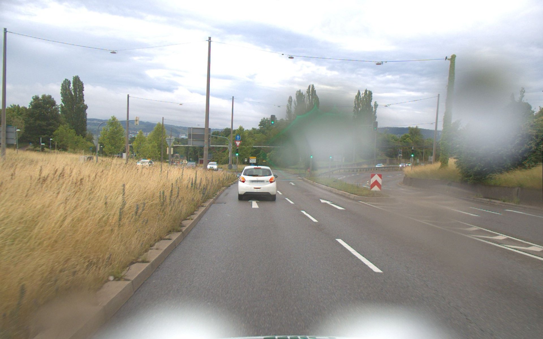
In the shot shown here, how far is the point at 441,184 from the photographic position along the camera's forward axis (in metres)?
36.7

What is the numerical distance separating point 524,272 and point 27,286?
6.57 metres

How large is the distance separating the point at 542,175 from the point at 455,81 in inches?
850

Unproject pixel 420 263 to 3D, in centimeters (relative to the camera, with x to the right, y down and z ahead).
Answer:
(232, 149, 732)

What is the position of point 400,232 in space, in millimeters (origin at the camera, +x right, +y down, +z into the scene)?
(2968, 1483, 10877)

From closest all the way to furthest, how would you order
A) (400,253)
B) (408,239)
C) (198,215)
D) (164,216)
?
(400,253), (164,216), (408,239), (198,215)

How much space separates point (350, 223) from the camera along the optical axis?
12237 mm

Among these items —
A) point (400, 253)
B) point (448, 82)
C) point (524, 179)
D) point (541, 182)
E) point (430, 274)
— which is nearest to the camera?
point (430, 274)

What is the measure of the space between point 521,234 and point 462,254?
4046 millimetres

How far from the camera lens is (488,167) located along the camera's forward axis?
28.9 meters

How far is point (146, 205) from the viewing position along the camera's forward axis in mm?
8607

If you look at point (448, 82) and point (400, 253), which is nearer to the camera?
point (400, 253)

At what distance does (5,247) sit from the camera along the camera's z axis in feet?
17.5

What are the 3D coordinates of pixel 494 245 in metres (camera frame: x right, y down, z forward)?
(4.47, 1.53, 9.33)

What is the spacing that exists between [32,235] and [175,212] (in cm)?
392

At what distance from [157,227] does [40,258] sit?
146 inches

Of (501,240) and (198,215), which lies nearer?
(501,240)

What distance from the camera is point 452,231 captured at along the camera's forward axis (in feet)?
36.9

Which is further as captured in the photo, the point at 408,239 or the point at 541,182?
the point at 541,182

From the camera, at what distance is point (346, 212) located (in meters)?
15.3

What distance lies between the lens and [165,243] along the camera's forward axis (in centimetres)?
795

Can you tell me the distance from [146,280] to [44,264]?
166 centimetres

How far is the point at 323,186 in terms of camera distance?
32070 mm
